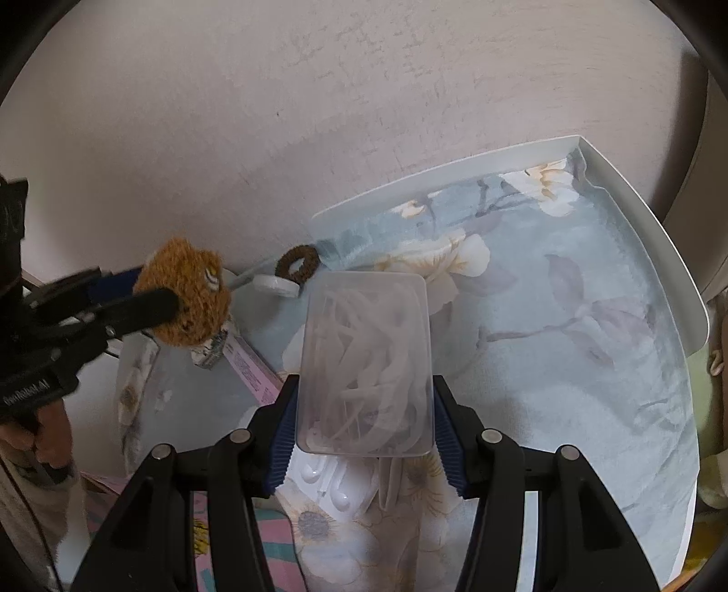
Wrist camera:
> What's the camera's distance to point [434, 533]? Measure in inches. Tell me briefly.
The camera is separated from point [434, 533] by 5.0 in.
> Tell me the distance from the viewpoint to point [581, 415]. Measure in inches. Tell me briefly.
Measured from the camera, point [581, 415] is 4.8 in away.
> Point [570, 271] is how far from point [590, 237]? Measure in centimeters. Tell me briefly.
The segment joining point [590, 237] and point [570, 271] has a length of 4.0 cm.
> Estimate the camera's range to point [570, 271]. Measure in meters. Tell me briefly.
The range from the camera to point [570, 271] is 0.161 m.
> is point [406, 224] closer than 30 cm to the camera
Yes.
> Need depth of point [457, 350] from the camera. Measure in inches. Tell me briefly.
Point [457, 350] is at a depth of 6.9 in.
